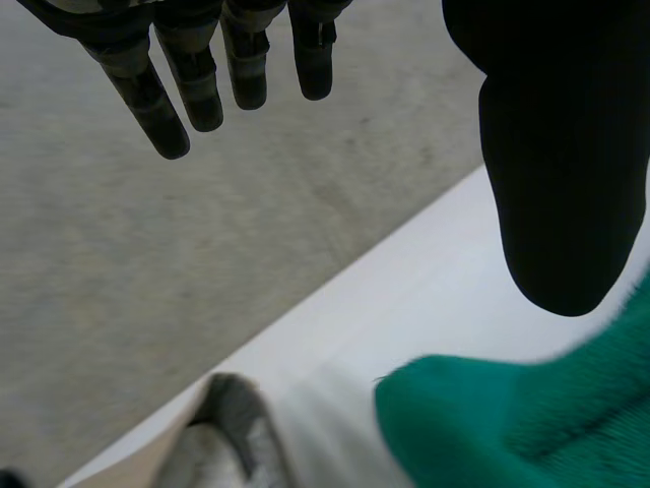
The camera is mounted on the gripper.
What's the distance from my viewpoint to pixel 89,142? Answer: Roughly 44.6cm.
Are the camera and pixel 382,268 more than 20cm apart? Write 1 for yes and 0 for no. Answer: 1
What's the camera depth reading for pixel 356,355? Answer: Roughly 42.8cm.
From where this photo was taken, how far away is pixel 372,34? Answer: Roughly 58.5cm.
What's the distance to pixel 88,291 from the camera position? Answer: Roughly 45.8cm.
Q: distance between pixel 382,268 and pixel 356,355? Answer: Roughly 15.4cm.
